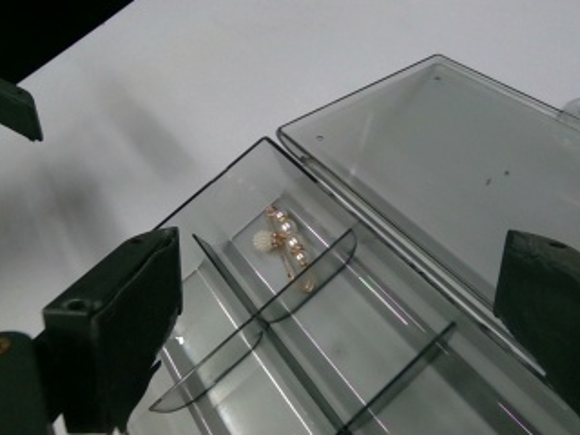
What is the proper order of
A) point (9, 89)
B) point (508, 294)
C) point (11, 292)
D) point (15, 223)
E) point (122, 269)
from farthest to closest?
1. point (15, 223)
2. point (11, 292)
3. point (9, 89)
4. point (508, 294)
5. point (122, 269)

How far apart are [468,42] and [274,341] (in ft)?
0.716

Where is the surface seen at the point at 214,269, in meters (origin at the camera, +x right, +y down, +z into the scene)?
(-0.042, 0.029, 0.224)

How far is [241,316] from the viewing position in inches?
8.08

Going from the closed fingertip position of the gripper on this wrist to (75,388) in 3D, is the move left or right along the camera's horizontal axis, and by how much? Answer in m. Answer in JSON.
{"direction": "left", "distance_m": 0.043}

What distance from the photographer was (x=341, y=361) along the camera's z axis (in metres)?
0.177

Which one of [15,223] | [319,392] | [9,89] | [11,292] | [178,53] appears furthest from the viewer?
[178,53]

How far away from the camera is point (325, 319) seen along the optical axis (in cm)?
18.9

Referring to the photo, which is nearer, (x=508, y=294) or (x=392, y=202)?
(x=508, y=294)

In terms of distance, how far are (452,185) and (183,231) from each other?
140 millimetres

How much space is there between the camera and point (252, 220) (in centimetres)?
23.0

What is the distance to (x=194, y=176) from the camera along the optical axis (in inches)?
10.47

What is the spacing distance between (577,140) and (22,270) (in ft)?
1.141

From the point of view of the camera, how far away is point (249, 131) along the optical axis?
0.271 metres

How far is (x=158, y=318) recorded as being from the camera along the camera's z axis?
0.076m

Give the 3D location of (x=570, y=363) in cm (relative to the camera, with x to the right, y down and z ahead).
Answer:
(5.3, 2.7, 7.2)

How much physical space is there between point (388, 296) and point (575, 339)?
114mm

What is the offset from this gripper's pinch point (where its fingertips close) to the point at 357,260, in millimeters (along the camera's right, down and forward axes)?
(23, 15, 86)

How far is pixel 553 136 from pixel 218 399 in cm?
21.3

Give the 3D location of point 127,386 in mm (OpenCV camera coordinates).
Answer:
(-27, 28, 66)

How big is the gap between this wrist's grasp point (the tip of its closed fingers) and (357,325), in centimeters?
8.5

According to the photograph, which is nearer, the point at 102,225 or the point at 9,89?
the point at 9,89

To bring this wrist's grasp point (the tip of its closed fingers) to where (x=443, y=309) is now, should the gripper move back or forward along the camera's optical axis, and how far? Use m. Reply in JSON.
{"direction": "forward", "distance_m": 0.061}

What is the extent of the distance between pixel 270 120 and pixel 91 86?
0.664ft

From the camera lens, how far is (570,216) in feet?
0.582

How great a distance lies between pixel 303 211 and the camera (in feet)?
0.730
